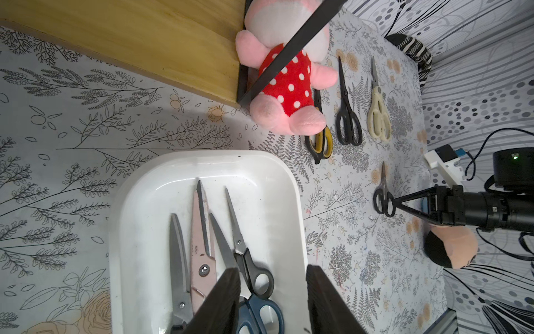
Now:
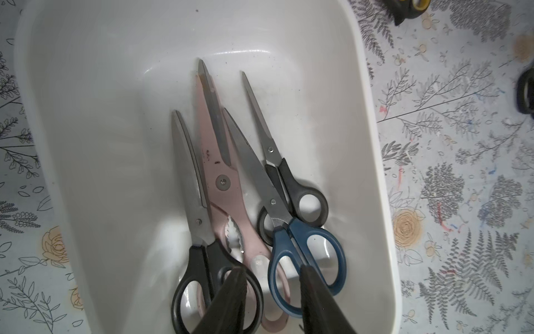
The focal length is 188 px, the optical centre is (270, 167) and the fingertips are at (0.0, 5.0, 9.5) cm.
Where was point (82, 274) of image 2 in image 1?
out of view
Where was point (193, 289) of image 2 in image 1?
out of view
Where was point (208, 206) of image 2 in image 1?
[190, 290]
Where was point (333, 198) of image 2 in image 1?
[277, 275]
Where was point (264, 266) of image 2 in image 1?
out of view
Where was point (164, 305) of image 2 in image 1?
out of view
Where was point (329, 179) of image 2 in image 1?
[275, 261]
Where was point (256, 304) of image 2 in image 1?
out of view
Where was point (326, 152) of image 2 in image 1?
[274, 242]
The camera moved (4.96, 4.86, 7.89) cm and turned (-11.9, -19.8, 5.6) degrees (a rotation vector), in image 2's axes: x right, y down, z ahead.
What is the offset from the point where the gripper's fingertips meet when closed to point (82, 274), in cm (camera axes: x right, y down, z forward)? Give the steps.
Match in image 1: out of view, so can't triangulate
Depth by eye: about 8.2 cm
Right of the camera: about -8.3 cm
Down from the camera: about 4.4 cm
Offset = (right, down, depth) - fingertips = (-8.3, 4.4, 8.2) - (0.0, 5.0, 9.5) = (-8.3, -0.6, -1.3) cm
Between the fingers? no
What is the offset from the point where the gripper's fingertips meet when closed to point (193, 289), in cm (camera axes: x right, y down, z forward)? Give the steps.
Match in image 1: out of view, so can't triangulate
Depth by eye: about 15.1 cm
Right of the camera: about -6.2 cm
Down from the camera: about 9.2 cm
Offset = (right, down, depth) - fingertips = (-6.2, 9.2, 15.1) - (0.0, 5.0, 9.5) = (-6.2, 4.2, 5.6) cm
Between the fingers? no
